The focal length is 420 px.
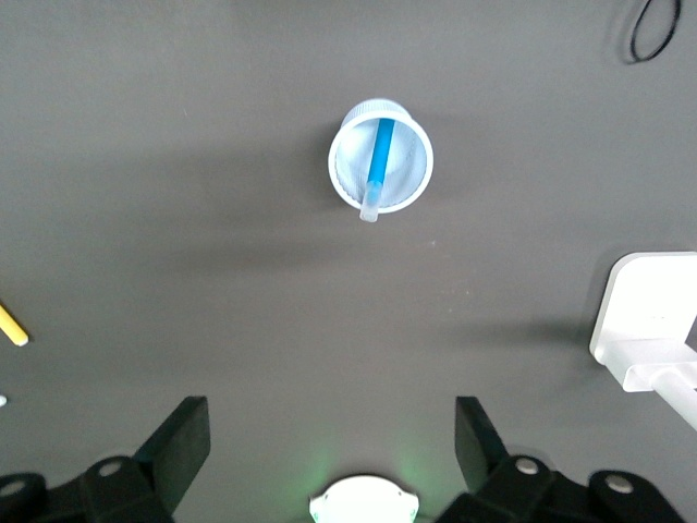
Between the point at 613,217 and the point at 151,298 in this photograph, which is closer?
the point at 613,217

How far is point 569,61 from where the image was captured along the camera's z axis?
0.418 m

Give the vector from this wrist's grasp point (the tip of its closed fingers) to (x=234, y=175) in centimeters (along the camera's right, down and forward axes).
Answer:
(-12.0, -15.7, 30.8)

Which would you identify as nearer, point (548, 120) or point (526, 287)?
point (548, 120)

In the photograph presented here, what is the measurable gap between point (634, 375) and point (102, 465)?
589 millimetres

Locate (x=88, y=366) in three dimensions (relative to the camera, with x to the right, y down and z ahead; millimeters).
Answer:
(-378, 149, 601)

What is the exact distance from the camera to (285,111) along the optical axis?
1.442ft

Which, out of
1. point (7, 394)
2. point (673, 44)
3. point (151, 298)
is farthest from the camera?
point (7, 394)

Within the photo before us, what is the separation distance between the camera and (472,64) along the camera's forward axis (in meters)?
0.419

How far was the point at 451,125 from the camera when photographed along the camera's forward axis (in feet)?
1.468

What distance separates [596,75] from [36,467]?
985mm

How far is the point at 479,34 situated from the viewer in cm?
40.7

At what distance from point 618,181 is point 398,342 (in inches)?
13.05

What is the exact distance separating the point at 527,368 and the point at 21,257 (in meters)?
0.689

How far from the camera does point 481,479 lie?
11.7 centimetres

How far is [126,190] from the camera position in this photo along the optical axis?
0.478 m

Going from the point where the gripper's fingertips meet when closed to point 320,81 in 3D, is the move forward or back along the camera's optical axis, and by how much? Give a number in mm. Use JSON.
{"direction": "forward", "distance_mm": 262}

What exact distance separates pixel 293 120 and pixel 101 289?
334 millimetres

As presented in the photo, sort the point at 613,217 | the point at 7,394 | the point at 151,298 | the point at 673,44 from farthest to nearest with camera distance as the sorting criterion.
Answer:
the point at 7,394 > the point at 151,298 > the point at 613,217 > the point at 673,44

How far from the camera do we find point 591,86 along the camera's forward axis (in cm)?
42.9

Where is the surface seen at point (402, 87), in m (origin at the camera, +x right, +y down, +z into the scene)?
(0.052, -0.179, 0.429)

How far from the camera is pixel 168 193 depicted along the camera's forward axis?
1.576 ft

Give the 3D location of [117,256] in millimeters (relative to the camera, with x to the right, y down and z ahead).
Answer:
(-290, -8, 518)

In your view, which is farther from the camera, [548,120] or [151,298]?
[151,298]

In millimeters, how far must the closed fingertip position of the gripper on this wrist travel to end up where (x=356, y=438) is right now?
556

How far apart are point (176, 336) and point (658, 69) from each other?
64.2cm

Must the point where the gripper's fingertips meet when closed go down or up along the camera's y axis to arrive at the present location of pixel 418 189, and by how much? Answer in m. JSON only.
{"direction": "up", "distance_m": 0.126}
